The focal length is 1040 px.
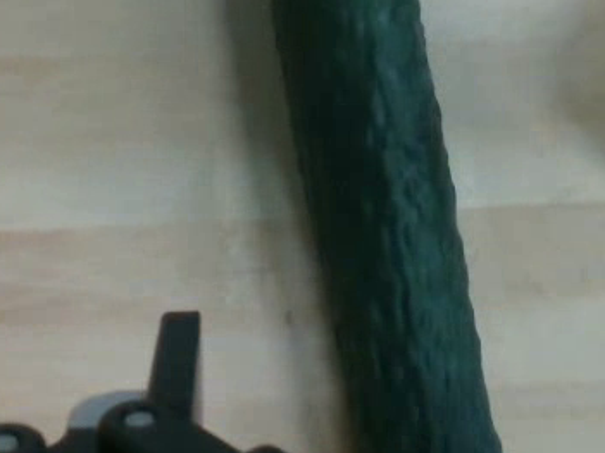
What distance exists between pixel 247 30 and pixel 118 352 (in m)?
0.096

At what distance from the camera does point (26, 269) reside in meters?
0.275

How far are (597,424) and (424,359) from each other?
6.9cm

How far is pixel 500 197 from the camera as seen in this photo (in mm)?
297

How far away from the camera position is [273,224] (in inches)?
11.25

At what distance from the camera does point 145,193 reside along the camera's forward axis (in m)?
0.282

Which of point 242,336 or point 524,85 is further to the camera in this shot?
point 524,85

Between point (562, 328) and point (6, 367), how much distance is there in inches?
5.92

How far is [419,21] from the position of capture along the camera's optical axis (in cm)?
26.4

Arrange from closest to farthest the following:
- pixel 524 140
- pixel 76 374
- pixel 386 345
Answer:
pixel 386 345
pixel 76 374
pixel 524 140

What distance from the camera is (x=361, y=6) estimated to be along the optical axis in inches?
10.03

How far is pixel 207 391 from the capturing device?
277 mm

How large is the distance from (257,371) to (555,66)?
0.403 feet

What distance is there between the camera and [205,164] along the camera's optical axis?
0.285 m

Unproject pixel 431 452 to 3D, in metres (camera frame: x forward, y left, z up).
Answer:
(0.250, -0.030, -0.052)

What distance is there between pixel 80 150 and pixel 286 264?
2.53 inches

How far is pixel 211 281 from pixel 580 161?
11.1cm

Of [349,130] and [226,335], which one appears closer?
[349,130]

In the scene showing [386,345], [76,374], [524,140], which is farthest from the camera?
[524,140]

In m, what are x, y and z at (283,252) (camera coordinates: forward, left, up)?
(0.285, 0.005, -0.007)

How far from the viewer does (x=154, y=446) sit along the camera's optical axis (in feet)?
0.408

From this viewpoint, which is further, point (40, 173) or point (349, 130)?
point (40, 173)

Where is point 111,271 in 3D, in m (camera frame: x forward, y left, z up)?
(0.278, 0.051, -0.012)
